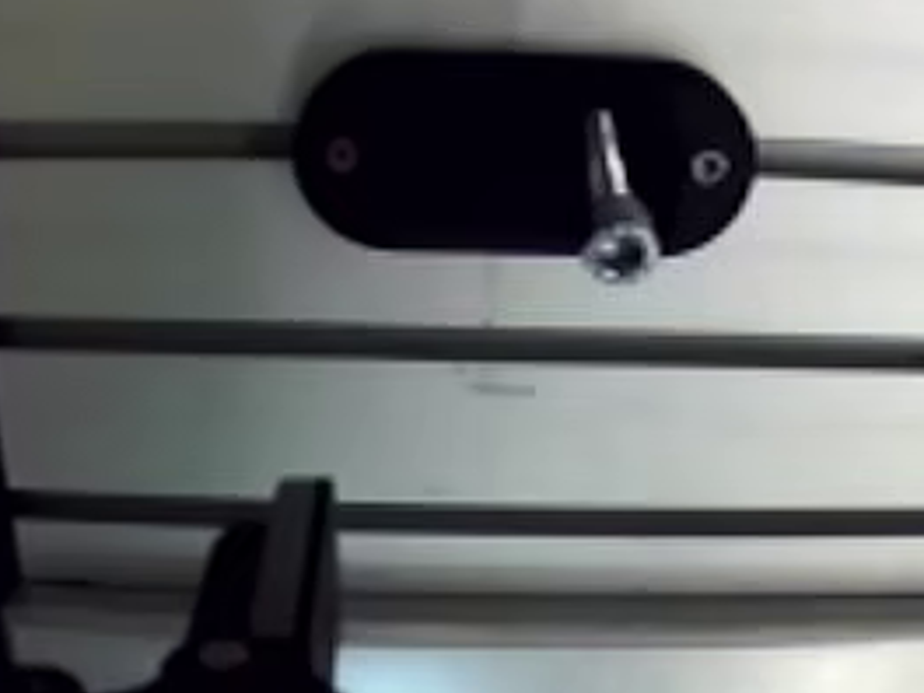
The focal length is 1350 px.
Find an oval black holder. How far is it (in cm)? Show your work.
Location: (442, 162)
Endpoints: (295, 146), (753, 161)
Size in pixels = sqrt((753 - 295)**2 + (161 - 146)**2) = 458 px
Actual size ~ 10.3 cm
Distance from the camera = focal length * actual size / size in pixels = 1350 * 10.3 / 458 = 30.4 cm
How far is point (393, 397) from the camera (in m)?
0.333
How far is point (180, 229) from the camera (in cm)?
31.5
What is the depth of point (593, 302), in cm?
32.3
